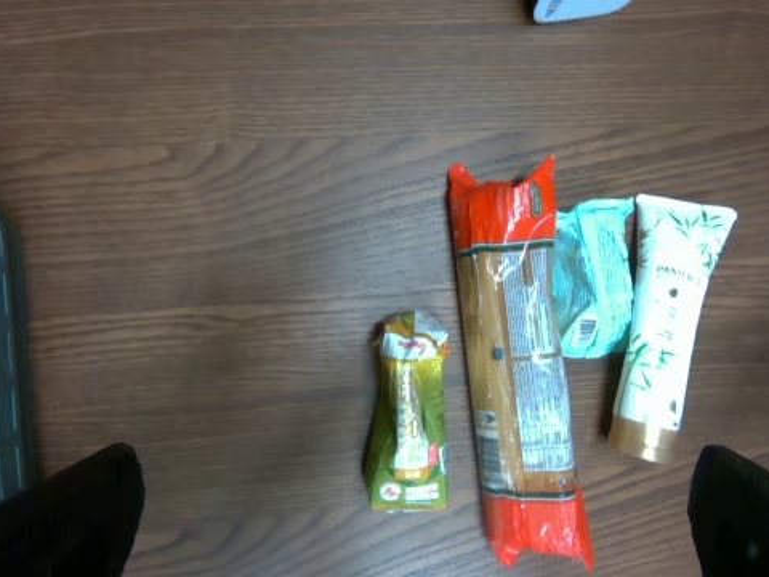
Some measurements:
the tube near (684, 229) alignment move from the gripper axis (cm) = 22.2 to the right, then 6.7 down
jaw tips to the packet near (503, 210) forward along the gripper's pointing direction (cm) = 28.8
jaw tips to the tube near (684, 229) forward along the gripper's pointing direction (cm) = 32.3
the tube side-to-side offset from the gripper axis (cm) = 22.2 to the right
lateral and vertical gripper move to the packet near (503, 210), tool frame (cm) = 6.9 to the right, then 4.0 down
